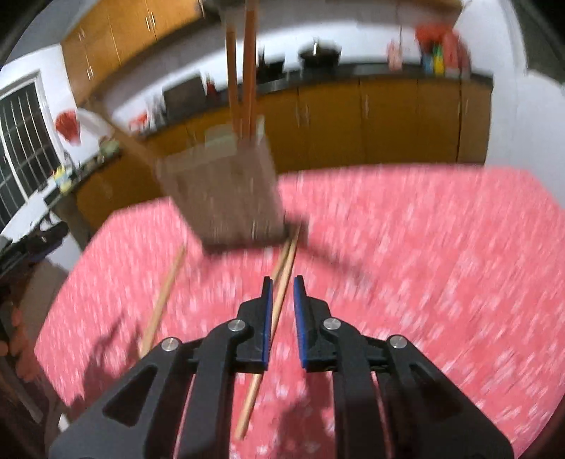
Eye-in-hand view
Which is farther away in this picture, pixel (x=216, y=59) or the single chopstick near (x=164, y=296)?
pixel (x=216, y=59)
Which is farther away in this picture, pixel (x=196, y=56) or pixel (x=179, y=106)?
pixel (x=179, y=106)
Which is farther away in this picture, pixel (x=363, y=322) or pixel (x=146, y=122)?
pixel (x=146, y=122)
